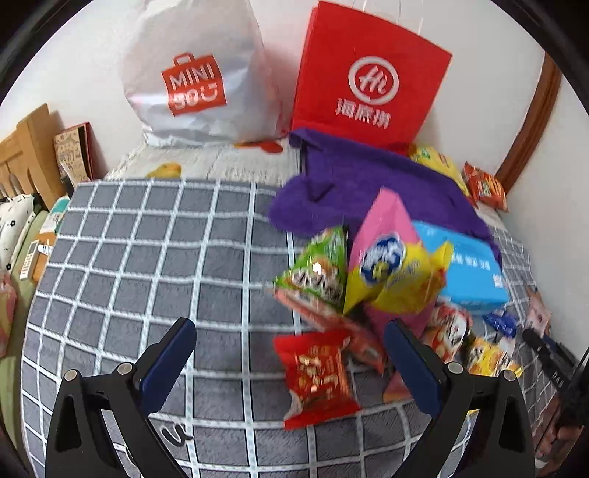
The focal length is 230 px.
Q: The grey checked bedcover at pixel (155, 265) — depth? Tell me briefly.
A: Approximately 18.4 centimetres.
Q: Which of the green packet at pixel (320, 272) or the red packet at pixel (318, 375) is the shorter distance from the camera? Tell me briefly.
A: The red packet is nearer the lens.
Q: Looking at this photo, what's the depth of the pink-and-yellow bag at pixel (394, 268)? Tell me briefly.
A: Roughly 13.0 centimetres.
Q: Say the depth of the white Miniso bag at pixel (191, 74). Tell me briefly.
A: The camera is 21.6 centimetres from the white Miniso bag at pixel (191, 74).
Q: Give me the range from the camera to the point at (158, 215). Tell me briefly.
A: Roughly 21.3 centimetres.
